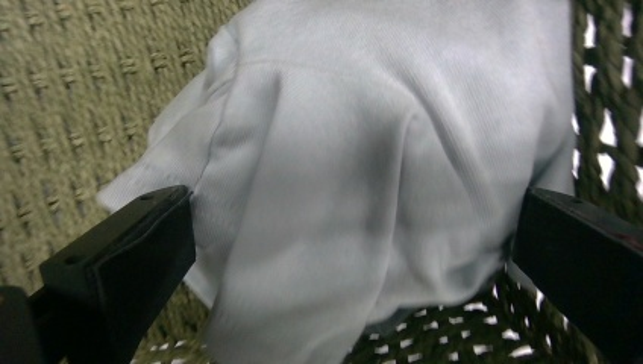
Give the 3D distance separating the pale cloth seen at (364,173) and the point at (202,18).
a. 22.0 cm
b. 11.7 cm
b

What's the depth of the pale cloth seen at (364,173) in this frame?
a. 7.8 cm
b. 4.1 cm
a

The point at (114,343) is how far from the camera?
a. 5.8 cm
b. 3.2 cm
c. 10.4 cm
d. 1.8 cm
a

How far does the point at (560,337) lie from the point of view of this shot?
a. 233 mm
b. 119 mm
b

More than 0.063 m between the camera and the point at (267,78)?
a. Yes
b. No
a

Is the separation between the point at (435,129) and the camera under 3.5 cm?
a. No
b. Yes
a

